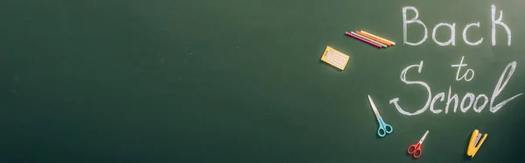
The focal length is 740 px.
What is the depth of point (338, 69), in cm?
292.3
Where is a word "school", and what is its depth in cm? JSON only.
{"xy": [456, 99], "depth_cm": 301.9}
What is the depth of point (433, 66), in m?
2.978
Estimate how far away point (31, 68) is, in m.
2.773
